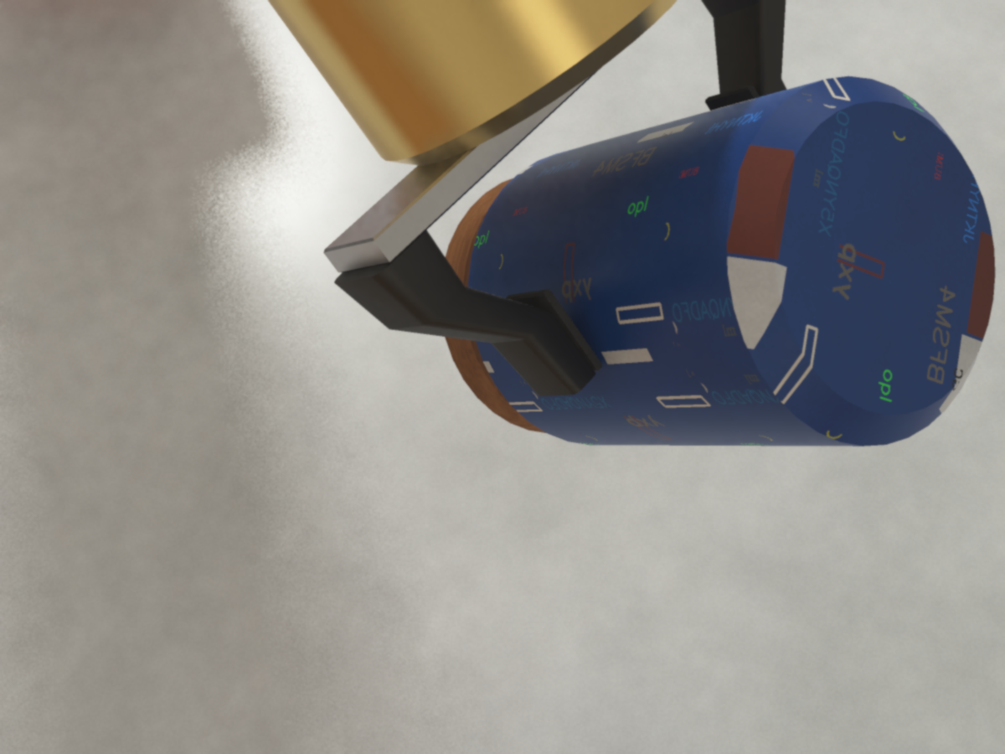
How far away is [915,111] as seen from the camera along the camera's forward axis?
0.975 feet

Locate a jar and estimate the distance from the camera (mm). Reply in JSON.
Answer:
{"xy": [745, 274], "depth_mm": 277}

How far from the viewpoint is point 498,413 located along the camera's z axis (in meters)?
0.376

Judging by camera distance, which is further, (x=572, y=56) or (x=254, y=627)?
(x=254, y=627)

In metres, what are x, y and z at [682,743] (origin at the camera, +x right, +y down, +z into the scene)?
(0.057, 0.117, 0.486)

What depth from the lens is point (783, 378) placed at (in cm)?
28.1

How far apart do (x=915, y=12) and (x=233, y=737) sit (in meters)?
0.407

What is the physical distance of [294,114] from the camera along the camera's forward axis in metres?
0.618

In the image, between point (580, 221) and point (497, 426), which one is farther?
point (497, 426)

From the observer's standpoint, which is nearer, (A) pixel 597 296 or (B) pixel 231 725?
(A) pixel 597 296

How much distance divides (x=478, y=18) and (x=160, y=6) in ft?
1.334

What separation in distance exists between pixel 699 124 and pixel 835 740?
0.833 feet

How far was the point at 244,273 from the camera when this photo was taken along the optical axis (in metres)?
0.578

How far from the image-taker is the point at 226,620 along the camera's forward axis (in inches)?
19.97

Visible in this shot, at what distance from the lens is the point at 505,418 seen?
0.377 metres

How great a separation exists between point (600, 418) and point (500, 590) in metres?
0.189

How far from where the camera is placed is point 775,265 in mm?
276

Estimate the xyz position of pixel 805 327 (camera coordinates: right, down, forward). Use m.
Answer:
(0.055, -0.009, 0.279)
